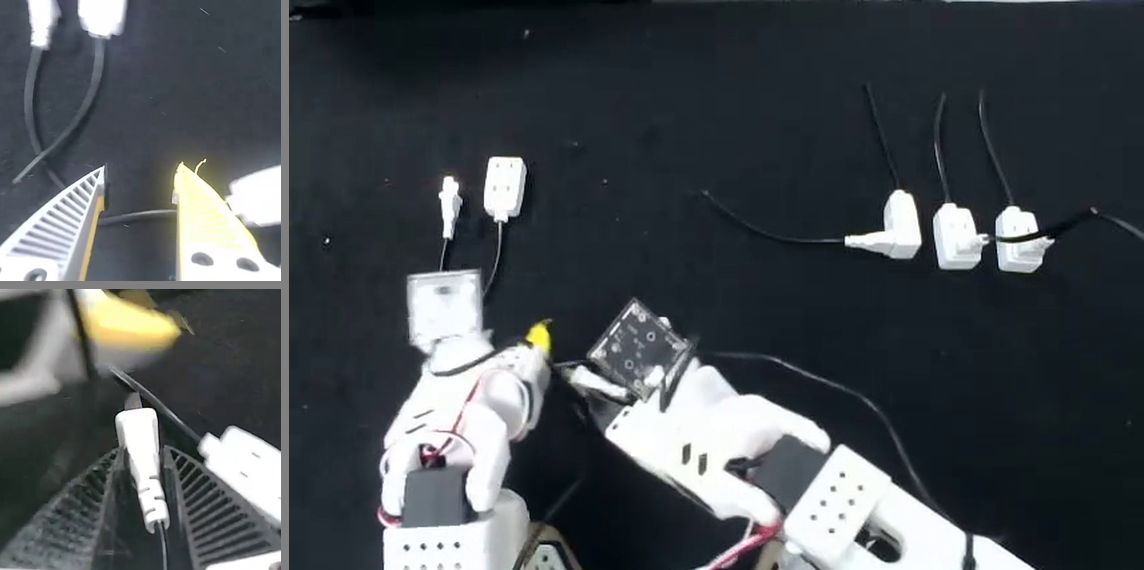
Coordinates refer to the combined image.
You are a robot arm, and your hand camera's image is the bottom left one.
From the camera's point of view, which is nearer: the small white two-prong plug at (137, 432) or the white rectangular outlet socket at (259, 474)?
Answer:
the small white two-prong plug
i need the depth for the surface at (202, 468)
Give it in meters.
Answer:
0.114 m
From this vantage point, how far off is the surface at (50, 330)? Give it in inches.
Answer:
4.1 in
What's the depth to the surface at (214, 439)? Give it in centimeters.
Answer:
18.7 cm
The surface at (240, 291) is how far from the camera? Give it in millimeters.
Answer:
239 mm
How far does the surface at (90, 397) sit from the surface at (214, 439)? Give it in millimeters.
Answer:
78 mm
